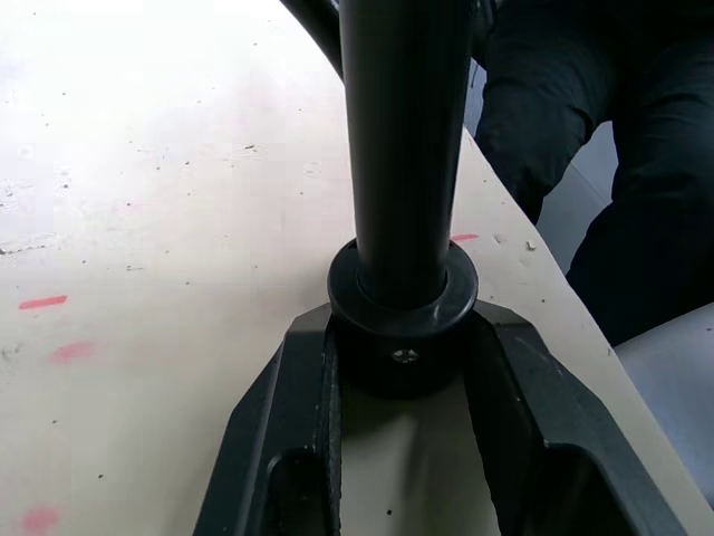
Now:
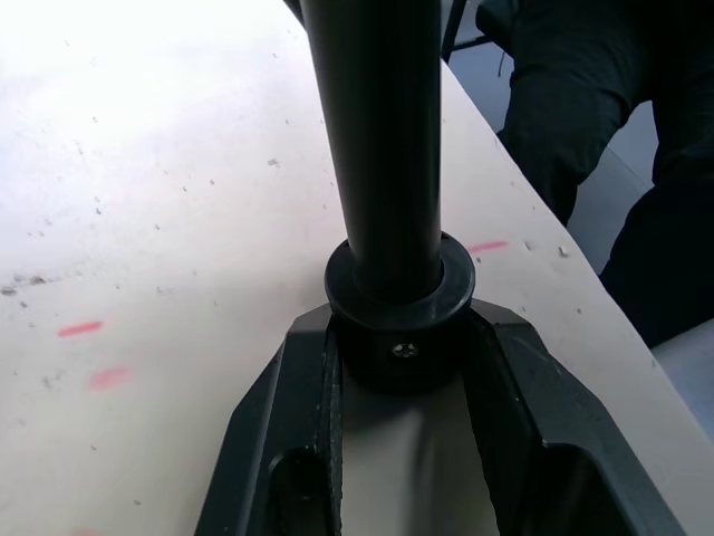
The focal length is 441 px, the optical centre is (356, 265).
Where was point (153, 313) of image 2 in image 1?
[122, 289]
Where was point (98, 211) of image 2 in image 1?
[65, 185]
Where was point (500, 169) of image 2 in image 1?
[473, 166]
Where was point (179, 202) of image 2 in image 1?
[152, 181]
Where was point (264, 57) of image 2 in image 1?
[245, 44]
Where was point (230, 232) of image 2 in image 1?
[204, 213]
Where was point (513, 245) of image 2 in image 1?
[483, 237]
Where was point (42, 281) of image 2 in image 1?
[2, 253]
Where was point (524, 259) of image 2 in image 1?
[494, 252]
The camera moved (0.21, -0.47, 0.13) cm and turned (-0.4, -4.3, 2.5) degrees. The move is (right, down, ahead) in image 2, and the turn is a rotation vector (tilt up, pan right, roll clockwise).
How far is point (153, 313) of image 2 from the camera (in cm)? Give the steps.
Match in image 1: (122, 289)
Lens distortion: small
Without the rotation = (122, 289) rotated by (0.4, 4.3, -2.5) degrees = (164, 294)
Disparity in y = 294 - 313 = -19 px
Pixels from centre = 294 - 265 = 29 px
Depth = (focal length × move down - pixels from centre × move ahead) / disparity = (441 × (-0.47) - 29 × 0.13) / (-19) = (-207.27 - 3.77) / (-19) = -211.04 / (-19) = 11.1 cm
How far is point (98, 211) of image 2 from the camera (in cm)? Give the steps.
Match in image 1: (65, 185)
Lens distortion: small
Without the rotation = (65, 185) rotated by (0.4, 4.3, -2.5) degrees = (107, 197)
Disparity in y = 197 - 211 = -14 px
Pixels from centre = 197 - 265 = -68 px
Depth = (focal length × move down - pixels from centre × move ahead) / disparity = (441 × (-0.47) - (-68) × 0.13) / (-14) = (-207.27 - (-8.84)) / (-14) = -198.43 / (-14) = 14.2 cm
